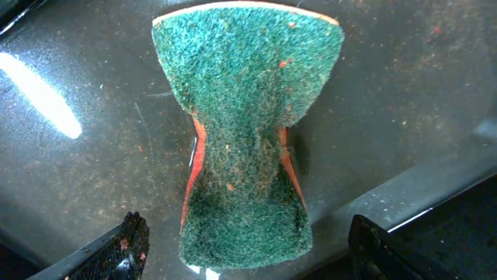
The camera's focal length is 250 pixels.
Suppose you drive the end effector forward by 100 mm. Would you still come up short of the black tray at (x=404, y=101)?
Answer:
No.
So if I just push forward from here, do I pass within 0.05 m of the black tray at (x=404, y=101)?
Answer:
No.
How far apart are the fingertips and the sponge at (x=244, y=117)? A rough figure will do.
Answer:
The fingertips are 2 in from the sponge at (x=244, y=117).
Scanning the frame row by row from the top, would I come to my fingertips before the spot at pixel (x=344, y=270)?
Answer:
Yes.
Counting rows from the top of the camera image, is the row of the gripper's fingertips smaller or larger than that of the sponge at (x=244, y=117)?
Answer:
The row number is larger for the gripper's fingertips.
